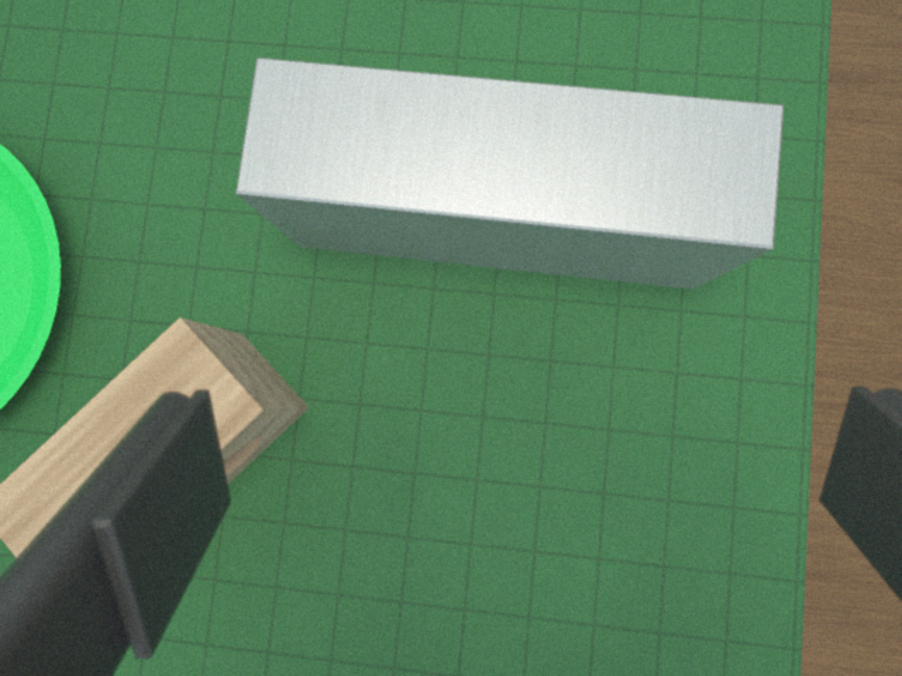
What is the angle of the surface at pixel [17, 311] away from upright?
90 degrees

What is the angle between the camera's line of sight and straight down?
6 degrees

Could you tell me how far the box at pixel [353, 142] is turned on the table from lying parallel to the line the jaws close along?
7 degrees

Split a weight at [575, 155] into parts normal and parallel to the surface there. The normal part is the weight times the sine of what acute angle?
90 degrees

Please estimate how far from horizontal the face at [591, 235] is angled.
89 degrees

